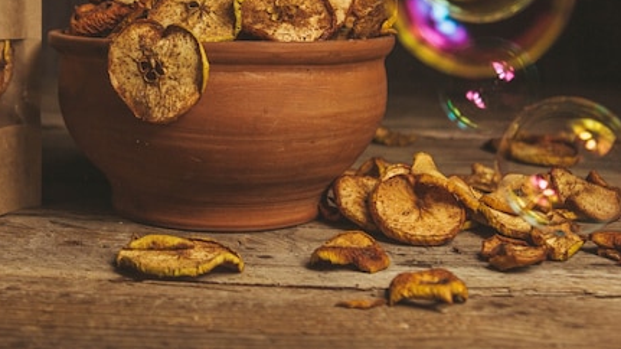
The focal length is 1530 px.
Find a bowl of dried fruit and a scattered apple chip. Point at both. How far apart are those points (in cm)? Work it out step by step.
Bowl of dried fruit: at (226, 80), depth ≈ 75.1 cm
Scattered apple chip: at (176, 257), depth ≈ 71.5 cm
Offset across the image ≈ 8.6 cm
Depth offset = 75.1 - 71.5 = 3.6 cm
Straight-line distance = √(offset across the image² + depth offset²) = √(8.6² + 3.6²) = 9.3 cm
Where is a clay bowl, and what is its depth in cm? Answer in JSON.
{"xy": [229, 131], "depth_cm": 75.4}
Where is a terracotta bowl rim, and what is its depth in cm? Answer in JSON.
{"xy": [249, 49], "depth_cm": 74.6}
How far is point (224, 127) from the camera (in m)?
0.75
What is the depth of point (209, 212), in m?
0.79
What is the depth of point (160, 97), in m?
0.74
